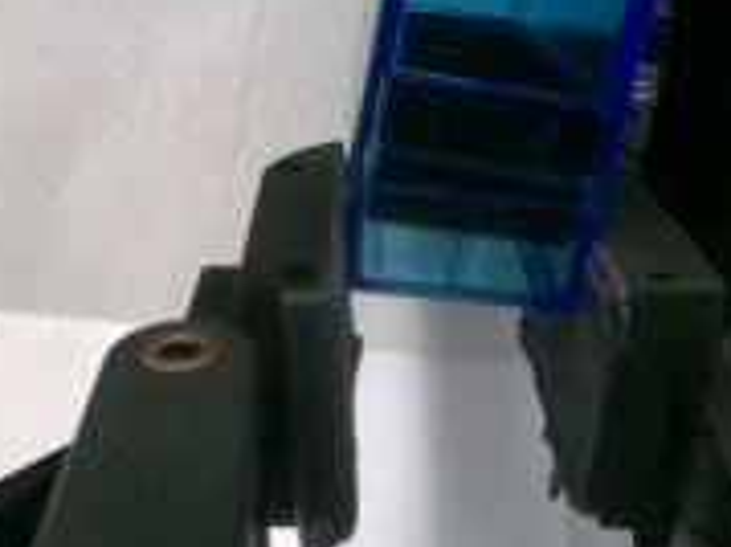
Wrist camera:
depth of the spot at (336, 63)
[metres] 0.307 metres.
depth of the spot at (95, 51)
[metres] 0.292 metres.
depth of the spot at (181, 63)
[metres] 0.295 metres.
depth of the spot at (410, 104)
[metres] 0.093 metres.
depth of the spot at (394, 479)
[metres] 0.212 metres.
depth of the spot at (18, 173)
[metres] 0.254 metres.
